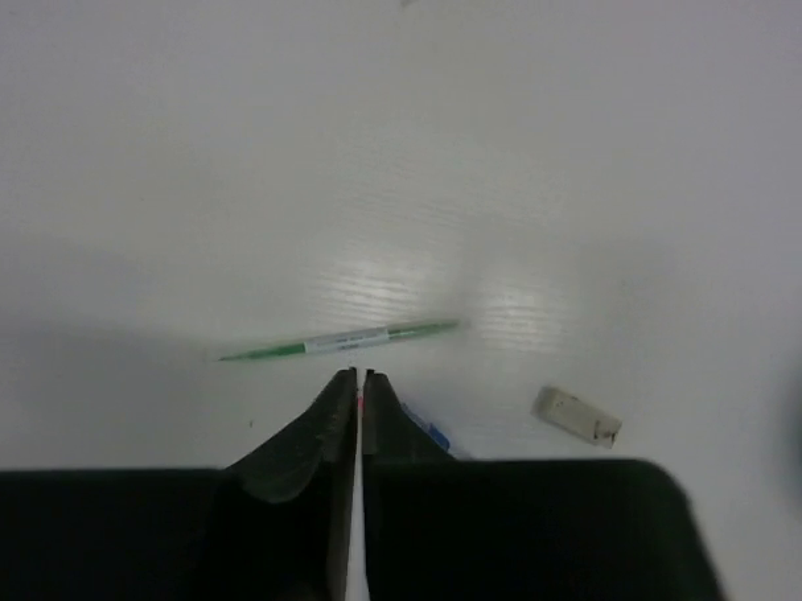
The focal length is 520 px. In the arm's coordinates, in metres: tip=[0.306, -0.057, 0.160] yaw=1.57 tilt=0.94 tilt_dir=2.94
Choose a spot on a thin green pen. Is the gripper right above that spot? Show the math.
Thin green pen: at (366, 337)
Going straight down, the gripper lands at: (302, 360)
Gap right in the image: about 0.036 m
Gap up in the image: about 0.013 m
Image right, in the arm's axes = (cos(yaw), sin(yaw)) = (cos(1.57), sin(1.57)) = (0.001, 1.000)
Image up, in the arm's axes = (-sin(yaw), cos(yaw)) = (-1.000, 0.001)
Move = gap right * image right + gap up * image up = 0.036 * (0.001, 1.000) + 0.013 * (-1.000, 0.001) = (-0.013, 0.036) m
New position = tip + move = (0.306, -0.057) + (-0.013, 0.036) = (0.293, -0.021) m
Distance to move = sqrt((-0.013)^2 + 0.036^2) = 0.038 m
Lined up (within 0.02 m)? 0.038 >= 0.02, so no
